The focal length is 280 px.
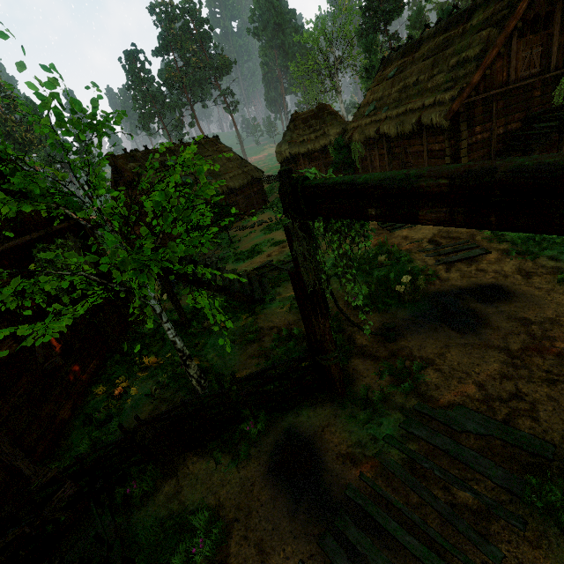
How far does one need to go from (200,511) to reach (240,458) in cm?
77

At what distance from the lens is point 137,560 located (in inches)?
135

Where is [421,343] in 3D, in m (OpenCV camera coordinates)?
(2.69, 1.18, 5.44)

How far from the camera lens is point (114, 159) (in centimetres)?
2073

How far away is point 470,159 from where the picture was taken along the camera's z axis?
13.4m

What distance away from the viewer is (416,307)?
6.45 m

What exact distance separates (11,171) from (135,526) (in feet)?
15.4

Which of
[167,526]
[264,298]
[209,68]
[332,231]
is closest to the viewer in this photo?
[332,231]

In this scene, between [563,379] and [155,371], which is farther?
[155,371]

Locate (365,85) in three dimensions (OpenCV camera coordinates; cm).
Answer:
(1458, -3433, 4938)

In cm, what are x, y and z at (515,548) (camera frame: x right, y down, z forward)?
(227, 259, 274)

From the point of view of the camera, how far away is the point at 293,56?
233 feet

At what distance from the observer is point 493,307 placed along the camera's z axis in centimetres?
574

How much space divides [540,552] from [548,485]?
709 millimetres

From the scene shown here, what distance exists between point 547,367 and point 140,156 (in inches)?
1029

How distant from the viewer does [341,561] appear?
298cm

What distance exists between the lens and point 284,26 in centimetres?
6694

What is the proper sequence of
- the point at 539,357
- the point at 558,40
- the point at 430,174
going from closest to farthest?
1. the point at 430,174
2. the point at 539,357
3. the point at 558,40

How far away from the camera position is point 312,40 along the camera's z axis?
52531 millimetres

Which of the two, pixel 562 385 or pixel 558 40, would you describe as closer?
pixel 562 385

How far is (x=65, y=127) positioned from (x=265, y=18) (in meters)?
91.6

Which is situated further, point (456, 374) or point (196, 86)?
point (196, 86)

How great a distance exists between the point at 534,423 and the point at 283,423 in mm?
3438
